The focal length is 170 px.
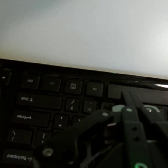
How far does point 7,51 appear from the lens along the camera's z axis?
0.728 ft

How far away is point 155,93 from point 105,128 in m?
0.10

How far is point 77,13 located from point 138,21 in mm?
84

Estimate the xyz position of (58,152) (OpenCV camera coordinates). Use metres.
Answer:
(-0.013, 0.034, 0.087)

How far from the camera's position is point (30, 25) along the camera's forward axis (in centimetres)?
22.9

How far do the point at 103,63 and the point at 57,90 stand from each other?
0.07m

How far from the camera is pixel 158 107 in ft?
0.61

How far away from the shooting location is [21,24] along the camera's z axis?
0.23 metres

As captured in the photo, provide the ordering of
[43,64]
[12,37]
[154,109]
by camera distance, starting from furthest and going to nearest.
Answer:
1. [12,37]
2. [43,64]
3. [154,109]

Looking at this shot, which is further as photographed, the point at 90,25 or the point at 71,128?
the point at 90,25

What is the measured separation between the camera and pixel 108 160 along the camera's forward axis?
0.08 m

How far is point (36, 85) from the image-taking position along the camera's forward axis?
19.3 centimetres

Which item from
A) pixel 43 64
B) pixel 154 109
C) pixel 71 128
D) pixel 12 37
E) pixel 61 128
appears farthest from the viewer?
pixel 12 37

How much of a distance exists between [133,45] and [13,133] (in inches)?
6.87

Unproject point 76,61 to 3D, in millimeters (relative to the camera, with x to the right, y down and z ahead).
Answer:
(-10, -28, 217)

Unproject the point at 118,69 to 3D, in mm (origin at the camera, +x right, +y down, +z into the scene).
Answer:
(43, -19, 213)

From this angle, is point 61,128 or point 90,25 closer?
point 61,128

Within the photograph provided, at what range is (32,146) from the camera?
177 mm

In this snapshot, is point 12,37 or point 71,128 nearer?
point 71,128

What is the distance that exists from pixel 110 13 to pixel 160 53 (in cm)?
8.6

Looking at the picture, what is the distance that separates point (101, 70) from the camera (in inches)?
8.42

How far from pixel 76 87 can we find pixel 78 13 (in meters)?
0.11

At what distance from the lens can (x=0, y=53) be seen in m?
0.22
